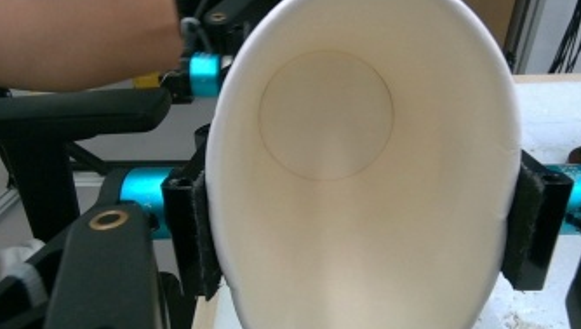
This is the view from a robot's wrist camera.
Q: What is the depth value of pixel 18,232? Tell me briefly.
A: Pixel 18,232 appears at a camera distance of 1.387 m.
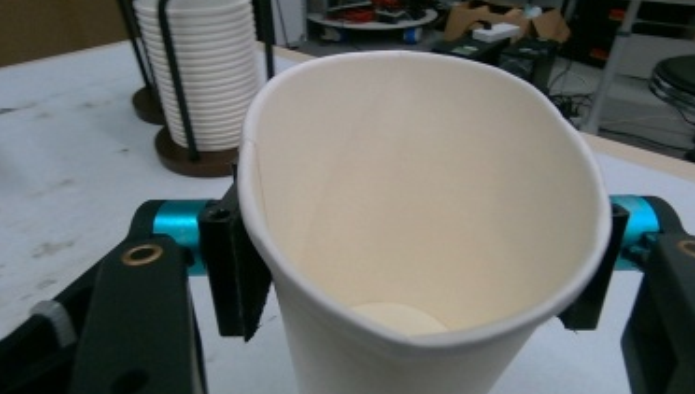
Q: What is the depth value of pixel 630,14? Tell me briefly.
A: Pixel 630,14 appears at a camera distance of 1.355 m.
